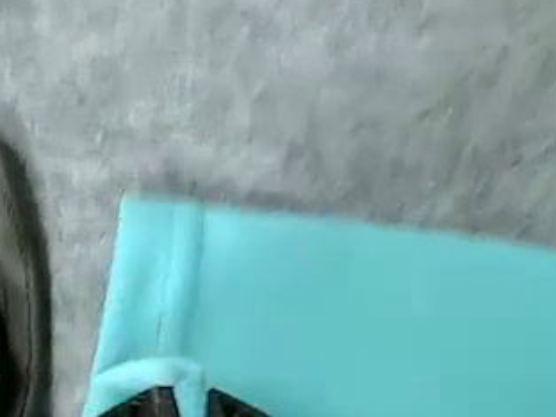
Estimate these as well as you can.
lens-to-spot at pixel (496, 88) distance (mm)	202
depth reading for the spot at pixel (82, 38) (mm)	197
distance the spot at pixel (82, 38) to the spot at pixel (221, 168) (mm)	46
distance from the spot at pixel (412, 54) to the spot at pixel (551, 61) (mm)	33
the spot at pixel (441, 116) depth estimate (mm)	202
